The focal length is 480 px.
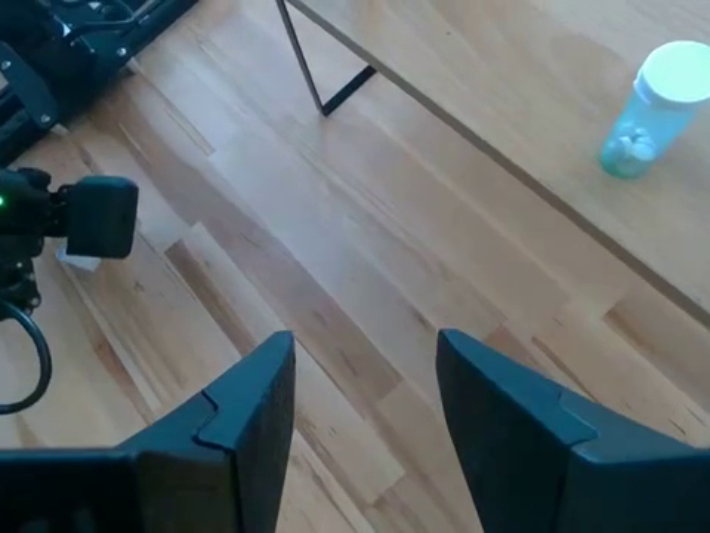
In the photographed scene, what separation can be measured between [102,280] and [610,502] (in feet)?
1.517

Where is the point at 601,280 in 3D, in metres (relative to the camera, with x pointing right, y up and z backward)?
(0.182, -0.010, -0.364)

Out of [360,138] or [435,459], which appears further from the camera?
[360,138]

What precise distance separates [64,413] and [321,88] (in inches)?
14.76

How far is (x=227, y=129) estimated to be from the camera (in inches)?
18.10

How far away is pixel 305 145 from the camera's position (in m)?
0.440

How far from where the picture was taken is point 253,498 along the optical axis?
0.066 m

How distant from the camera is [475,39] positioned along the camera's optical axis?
0.268m

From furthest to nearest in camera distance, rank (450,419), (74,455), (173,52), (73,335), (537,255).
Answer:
(173,52), (73,335), (537,255), (450,419), (74,455)

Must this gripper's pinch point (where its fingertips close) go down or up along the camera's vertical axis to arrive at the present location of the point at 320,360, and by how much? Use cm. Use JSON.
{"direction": "down", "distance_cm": 5.6}

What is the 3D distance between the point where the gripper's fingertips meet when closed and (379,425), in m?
0.268

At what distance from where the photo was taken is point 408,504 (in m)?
0.340

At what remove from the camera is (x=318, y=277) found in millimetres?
400

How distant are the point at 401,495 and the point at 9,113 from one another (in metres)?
0.553

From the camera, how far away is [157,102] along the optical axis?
1.589ft

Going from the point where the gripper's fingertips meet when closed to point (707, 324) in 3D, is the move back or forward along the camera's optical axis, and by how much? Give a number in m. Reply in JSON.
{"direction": "forward", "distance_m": 0.104}

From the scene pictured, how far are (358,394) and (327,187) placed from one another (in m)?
0.179

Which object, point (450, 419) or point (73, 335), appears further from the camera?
point (73, 335)

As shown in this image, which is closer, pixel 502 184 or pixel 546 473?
pixel 546 473

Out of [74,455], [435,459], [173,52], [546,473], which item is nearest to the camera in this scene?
[74,455]

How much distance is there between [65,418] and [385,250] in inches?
12.23

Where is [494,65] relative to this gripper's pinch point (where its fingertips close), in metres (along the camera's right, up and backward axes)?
(0.070, 0.127, -0.151)

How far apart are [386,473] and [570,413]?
30.8cm

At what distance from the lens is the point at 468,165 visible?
407 mm

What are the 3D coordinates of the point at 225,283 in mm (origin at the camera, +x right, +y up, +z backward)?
(-113, -15, -412)

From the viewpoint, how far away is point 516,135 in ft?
0.811

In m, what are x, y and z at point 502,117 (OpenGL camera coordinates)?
(0.076, 0.077, -0.252)
